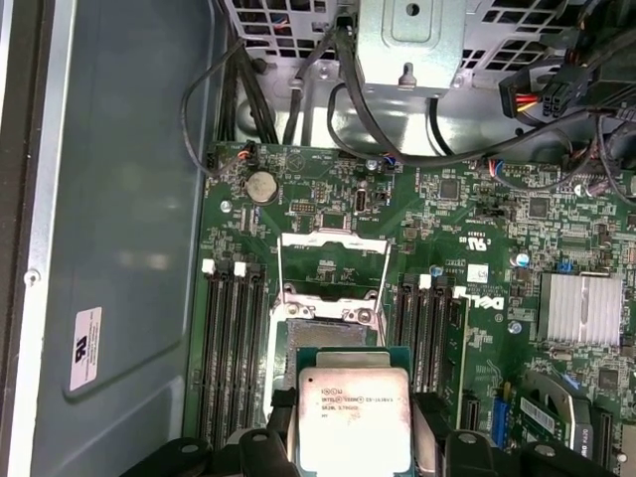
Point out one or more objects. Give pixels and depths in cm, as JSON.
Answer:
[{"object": "cpu cover", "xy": [333, 239], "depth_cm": 21.1}]

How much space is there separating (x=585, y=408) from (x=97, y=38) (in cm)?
25.9

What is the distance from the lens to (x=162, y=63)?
0.635 feet

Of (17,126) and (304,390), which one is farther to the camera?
(304,390)

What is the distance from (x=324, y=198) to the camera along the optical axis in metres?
0.260

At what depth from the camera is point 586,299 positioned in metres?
0.241

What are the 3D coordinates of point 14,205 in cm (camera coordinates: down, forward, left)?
(-1.1, 11.5, 9.0)

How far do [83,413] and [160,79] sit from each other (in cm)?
15.5

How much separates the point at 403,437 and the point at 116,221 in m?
0.144

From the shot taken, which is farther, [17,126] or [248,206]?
[248,206]

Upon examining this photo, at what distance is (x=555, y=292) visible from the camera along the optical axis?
24.2 cm

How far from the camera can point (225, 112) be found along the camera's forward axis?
11.00 inches

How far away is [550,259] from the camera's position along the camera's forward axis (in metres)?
0.252

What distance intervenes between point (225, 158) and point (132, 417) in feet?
0.536

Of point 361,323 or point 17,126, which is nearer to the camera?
point 17,126

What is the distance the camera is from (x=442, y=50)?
6.98 inches

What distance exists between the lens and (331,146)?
0.275 metres

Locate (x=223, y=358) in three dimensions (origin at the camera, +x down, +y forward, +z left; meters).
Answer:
(0.075, 0.258, 0.063)
